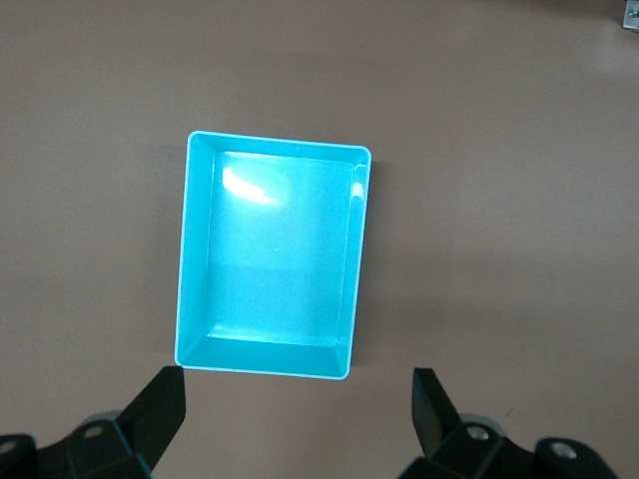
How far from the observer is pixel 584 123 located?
62.1 cm

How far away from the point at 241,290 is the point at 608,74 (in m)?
0.685

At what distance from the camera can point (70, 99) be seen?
58.7cm

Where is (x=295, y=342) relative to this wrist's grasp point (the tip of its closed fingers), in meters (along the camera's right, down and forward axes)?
(-0.035, 0.100, 0.469)

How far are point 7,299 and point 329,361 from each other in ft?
1.705

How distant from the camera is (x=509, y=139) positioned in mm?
619

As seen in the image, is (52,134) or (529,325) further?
(529,325)

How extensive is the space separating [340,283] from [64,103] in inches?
20.12

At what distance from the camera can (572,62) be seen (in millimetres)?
612

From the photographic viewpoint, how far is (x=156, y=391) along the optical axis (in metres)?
0.128

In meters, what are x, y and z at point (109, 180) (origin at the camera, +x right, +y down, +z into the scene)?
(-0.333, -0.100, 0.600)

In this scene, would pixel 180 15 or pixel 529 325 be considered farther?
pixel 529 325

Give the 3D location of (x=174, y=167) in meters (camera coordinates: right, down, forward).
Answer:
(-0.232, -0.120, 0.602)

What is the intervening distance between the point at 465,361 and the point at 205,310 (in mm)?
439

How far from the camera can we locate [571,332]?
0.652 meters

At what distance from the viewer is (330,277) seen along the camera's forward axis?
62.8cm

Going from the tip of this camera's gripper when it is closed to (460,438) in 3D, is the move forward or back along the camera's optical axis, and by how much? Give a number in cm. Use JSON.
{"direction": "back", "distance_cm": 6.2}

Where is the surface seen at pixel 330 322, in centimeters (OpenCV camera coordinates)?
(1.4, 12.9, 63.4)

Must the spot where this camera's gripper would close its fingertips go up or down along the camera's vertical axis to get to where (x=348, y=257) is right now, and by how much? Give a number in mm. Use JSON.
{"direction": "up", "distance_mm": 40}

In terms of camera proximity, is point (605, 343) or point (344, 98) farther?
point (605, 343)

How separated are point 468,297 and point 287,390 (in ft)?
1.110

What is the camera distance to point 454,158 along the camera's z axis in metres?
0.618

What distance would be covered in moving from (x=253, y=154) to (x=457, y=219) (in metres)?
0.344

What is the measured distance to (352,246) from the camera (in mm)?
580

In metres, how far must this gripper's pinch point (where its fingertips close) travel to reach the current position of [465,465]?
0.087
